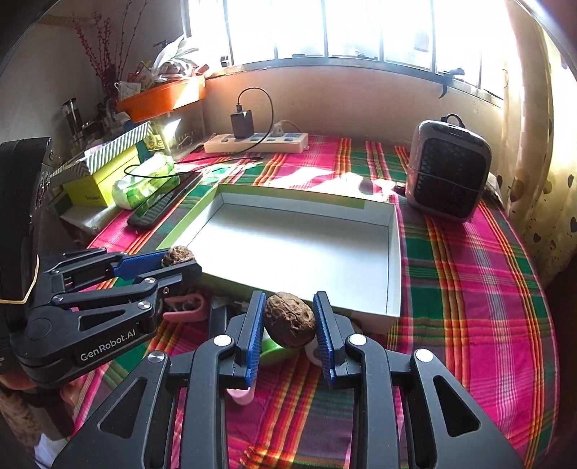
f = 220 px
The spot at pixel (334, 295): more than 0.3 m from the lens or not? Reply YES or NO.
NO.
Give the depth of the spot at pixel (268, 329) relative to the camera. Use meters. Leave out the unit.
0.10
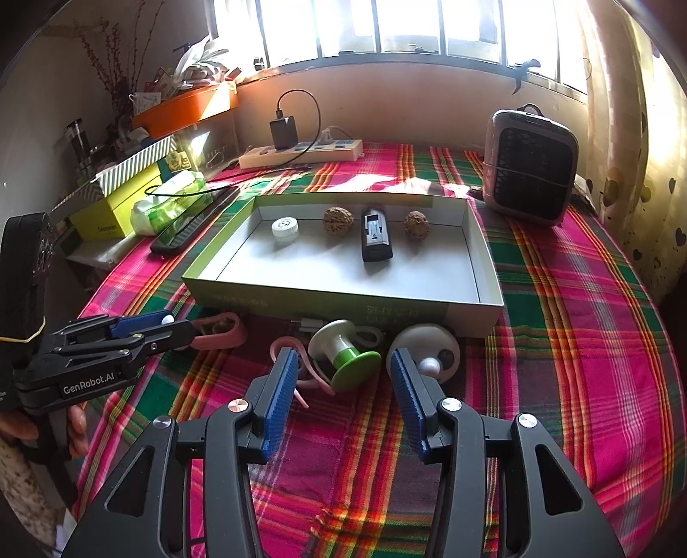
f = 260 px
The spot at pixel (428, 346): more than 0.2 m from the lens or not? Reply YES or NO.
NO.
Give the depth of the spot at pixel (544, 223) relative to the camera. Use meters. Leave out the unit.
0.25
